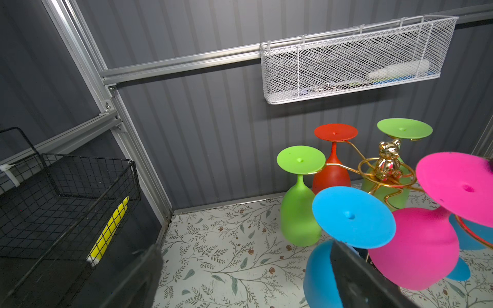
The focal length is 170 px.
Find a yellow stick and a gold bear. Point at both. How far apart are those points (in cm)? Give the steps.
Yellow stick: at (101, 244), depth ~ 24.1 cm
Gold bear: at (387, 169), depth ~ 23.5 cm
Gap across the image ~ 40.7 cm
Depth gap = 24.1 - 23.5 = 0.6 cm
Straight-line distance = sqrt(gap across the image**2 + depth gap**2) = sqrt(40.7**2 + 0.6**2) = 40.7 cm
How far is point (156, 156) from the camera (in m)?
0.589
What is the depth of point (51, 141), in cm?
33.0
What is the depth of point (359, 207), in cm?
18.9
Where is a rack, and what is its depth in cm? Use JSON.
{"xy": [373, 58], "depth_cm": 39.8}
